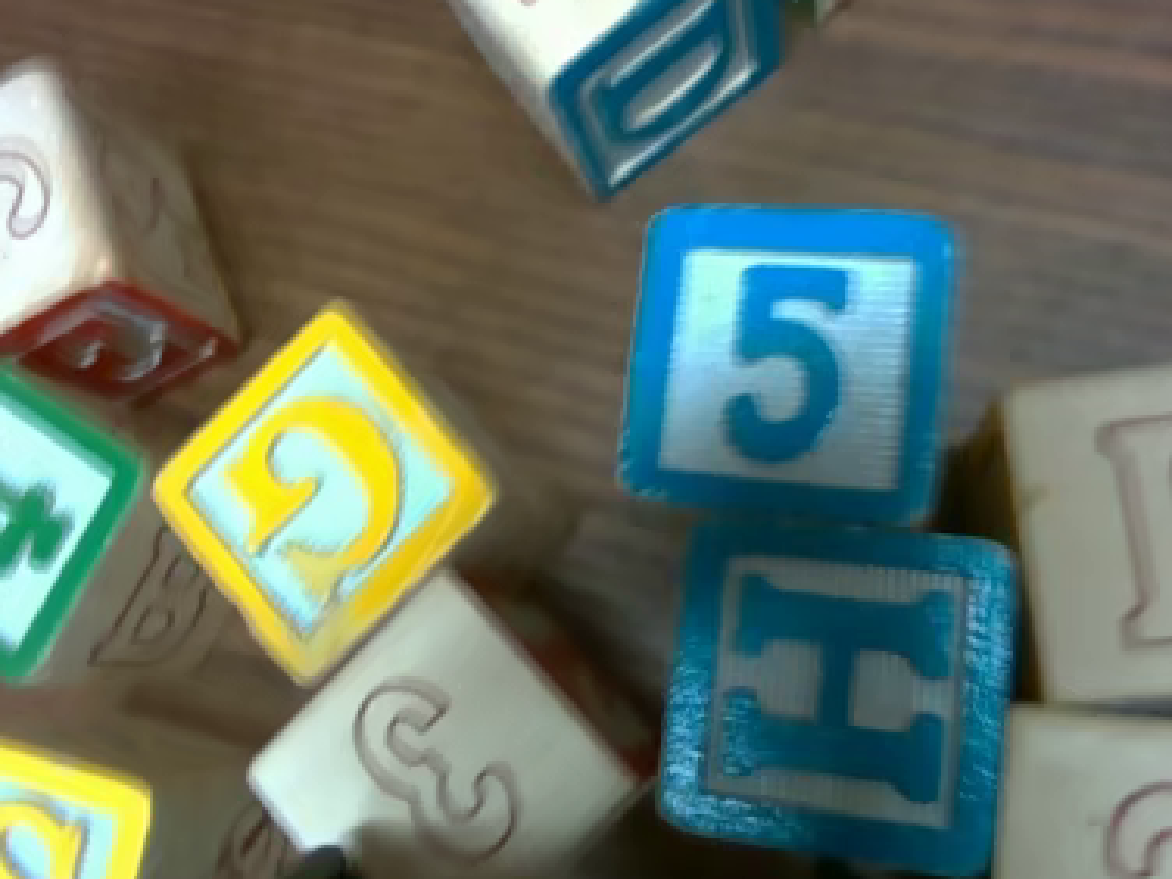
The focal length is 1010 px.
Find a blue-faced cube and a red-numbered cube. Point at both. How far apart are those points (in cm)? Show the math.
Blue-faced cube: pixel (787, 381), depth ≈ 9.1 cm
Red-numbered cube: pixel (32, 201), depth ≈ 12.1 cm
Difference across the image ≈ 8.9 cm
Depth difference = 12.1 - 9.1 = 3.0 cm
Straight-line distance = sqrt(difference across the image^2 + depth difference^2) = sqrt(8.9^2 + 3.0^2) = 9.4 cm
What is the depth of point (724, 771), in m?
0.09
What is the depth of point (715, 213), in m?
0.10
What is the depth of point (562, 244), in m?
0.14
